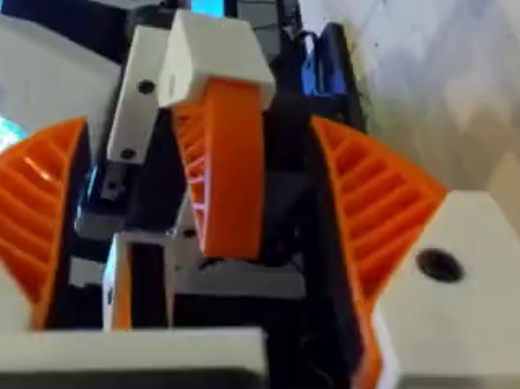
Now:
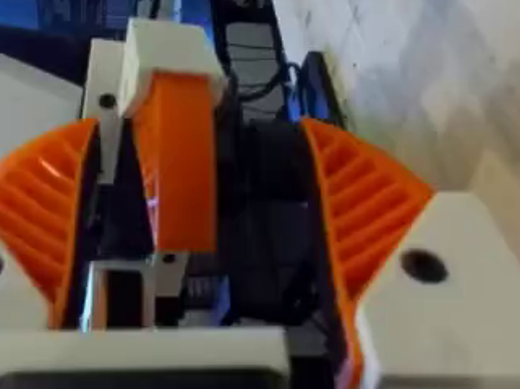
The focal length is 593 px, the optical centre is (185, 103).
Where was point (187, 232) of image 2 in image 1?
[234, 242]
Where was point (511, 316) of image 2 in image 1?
on the gripper
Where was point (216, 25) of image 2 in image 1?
out of view
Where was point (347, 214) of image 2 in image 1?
on the gripper
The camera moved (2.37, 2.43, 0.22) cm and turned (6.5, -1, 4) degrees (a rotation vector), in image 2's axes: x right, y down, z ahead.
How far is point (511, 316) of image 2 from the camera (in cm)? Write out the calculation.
In image 1: it moves with the camera, so can't triangulate
Depth by eye ≈ 10.0 cm
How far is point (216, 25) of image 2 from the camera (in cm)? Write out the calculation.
In image 1: out of view, so can't triangulate
Depth by eye ≈ 105.7 cm
